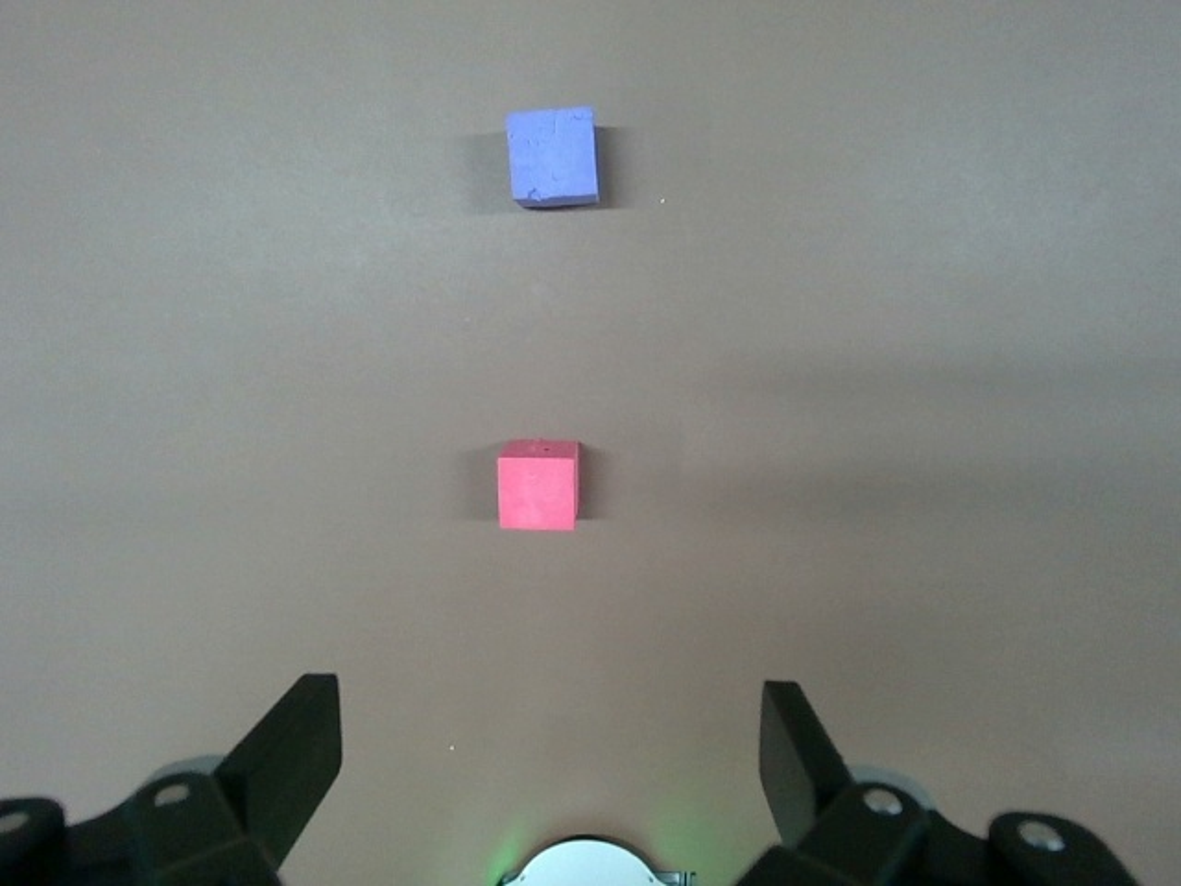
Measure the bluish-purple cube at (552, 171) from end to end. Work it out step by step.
Actual size ≈ 6.5 cm
Endpoints: (549, 109), (555, 206)
Apparent size = √((555 − 549)² + (206 − 109)²) = 97 px
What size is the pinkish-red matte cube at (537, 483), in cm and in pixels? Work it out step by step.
Actual size ≈ 7.2 cm
Endpoints: (536, 527), (539, 439)
Apparent size = √((539 − 536)² + (527 − 439)²) = 88 px
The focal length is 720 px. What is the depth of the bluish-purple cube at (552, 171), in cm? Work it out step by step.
Distance = focal length × actual size ÷ apparent size = 720 × 6.5 ÷ 97 = 48.2 cm
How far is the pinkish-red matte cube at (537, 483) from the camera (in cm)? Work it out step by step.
Distance = focal length × actual size ÷ apparent size = 720 × 7.2 ÷ 88 = 58.9 cm
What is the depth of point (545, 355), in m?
0.594
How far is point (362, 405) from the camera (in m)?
0.608
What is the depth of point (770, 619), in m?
0.641
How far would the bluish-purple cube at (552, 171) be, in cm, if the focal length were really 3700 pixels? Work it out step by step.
Distance = focal length × actual size ÷ apparent size = 3700 × 6.5 ÷ 97 = 247.9 cm
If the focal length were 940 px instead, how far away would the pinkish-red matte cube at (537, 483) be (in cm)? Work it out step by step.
Distance = focal length × actual size ÷ apparent size = 940 × 7.2 ÷ 88 = 76.9 cm
